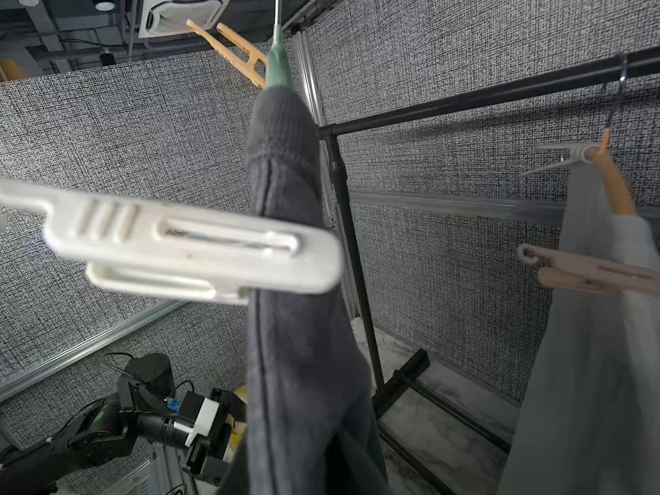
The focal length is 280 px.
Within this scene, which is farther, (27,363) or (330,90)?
(330,90)

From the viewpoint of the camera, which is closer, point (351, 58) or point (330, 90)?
point (351, 58)

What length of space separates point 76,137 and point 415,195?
81.9 cm

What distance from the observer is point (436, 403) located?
0.787 m

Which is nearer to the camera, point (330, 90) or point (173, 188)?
point (173, 188)

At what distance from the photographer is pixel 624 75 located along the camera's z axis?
266mm

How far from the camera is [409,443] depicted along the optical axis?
0.719 m

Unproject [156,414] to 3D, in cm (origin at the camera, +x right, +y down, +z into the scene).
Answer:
(-27.0, 24.1, 40.6)

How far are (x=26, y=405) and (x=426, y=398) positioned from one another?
0.982 meters

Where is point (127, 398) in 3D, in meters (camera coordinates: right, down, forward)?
(-0.310, 0.216, 0.394)

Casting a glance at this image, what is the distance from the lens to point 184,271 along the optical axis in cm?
6.1

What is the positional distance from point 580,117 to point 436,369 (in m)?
0.667

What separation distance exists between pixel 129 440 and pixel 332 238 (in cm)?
51.9

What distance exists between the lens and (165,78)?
637mm

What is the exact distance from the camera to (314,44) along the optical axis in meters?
0.818

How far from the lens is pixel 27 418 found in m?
0.568

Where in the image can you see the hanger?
[276, 69]

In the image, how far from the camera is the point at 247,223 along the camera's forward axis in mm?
67
